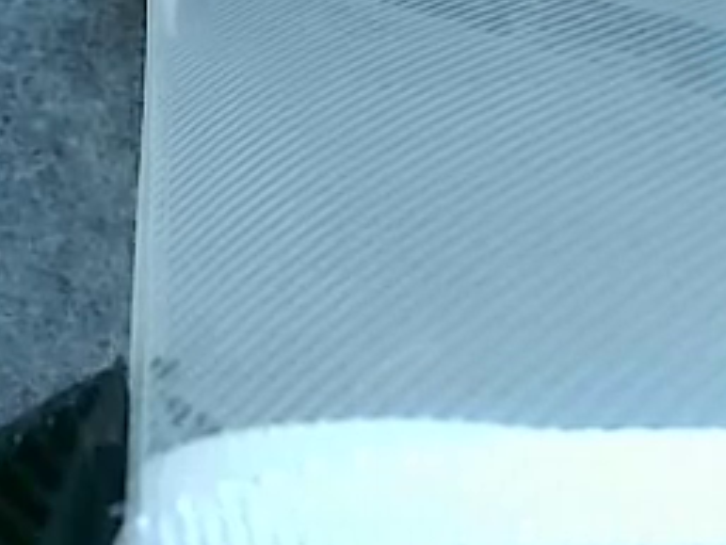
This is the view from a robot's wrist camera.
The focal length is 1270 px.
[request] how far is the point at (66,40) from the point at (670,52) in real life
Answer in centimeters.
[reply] Estimated: 13 cm.
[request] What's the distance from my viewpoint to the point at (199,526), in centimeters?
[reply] 10 cm, roughly.
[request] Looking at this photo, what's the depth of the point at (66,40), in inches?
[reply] Around 10 in.
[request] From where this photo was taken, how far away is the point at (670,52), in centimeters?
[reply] It's about 28 cm away.
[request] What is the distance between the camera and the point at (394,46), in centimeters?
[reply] About 27 cm.
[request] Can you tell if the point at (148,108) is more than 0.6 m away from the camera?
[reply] no
